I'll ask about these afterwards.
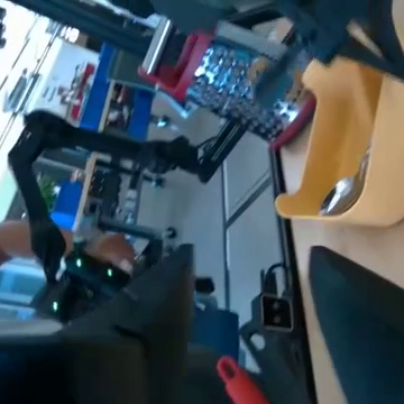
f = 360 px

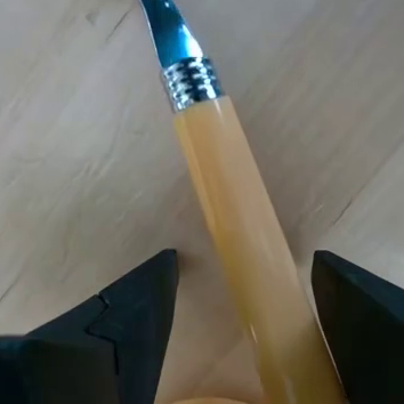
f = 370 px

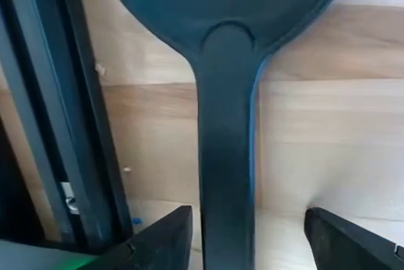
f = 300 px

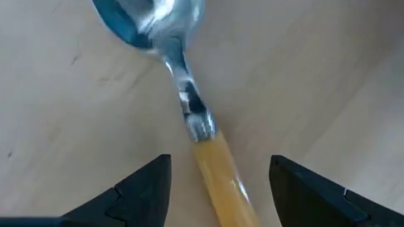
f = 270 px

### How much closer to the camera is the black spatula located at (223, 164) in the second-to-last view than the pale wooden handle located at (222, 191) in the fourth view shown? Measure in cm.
3.4 cm.

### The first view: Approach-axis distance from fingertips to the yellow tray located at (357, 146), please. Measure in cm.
34.7 cm.

